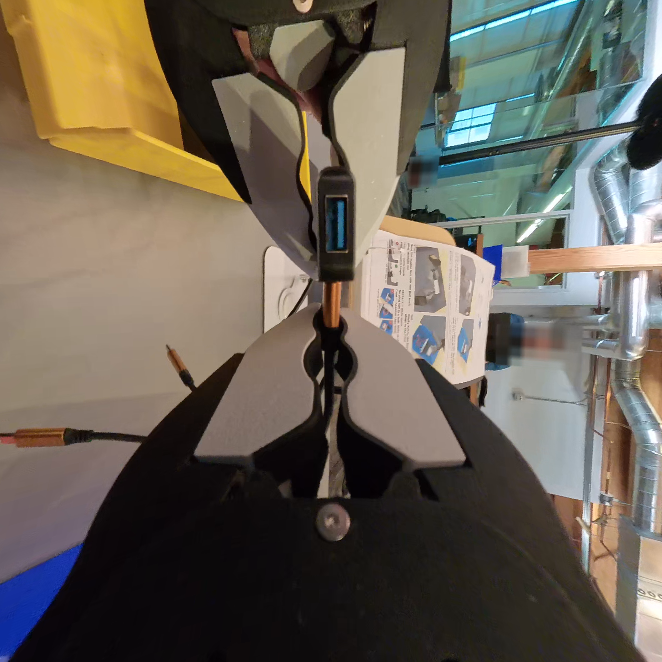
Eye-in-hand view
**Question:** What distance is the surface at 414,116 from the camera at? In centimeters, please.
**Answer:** 10.7 cm

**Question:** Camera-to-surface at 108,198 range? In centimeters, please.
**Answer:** 26.6 cm

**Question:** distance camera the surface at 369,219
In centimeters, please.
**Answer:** 13.1 cm

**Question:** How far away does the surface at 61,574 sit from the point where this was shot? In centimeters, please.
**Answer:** 21.3 cm

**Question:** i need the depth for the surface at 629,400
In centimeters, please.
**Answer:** 271.9 cm

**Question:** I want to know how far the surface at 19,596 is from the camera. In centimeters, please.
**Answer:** 19.3 cm

